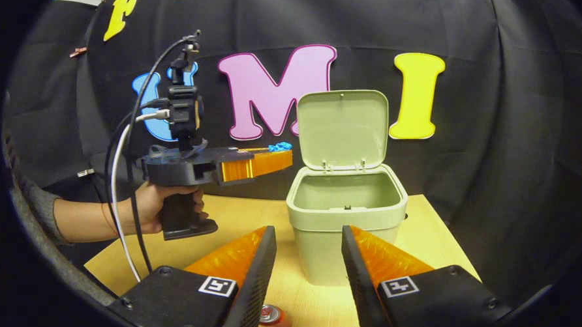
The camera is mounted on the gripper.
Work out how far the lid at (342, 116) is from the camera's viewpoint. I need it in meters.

About 0.430 m.

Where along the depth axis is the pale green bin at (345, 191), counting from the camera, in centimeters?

The depth is 50.1 cm.

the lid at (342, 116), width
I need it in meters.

Close to 0.191 m.

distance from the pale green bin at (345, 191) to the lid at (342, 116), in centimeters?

Best guess: 21.2 cm.

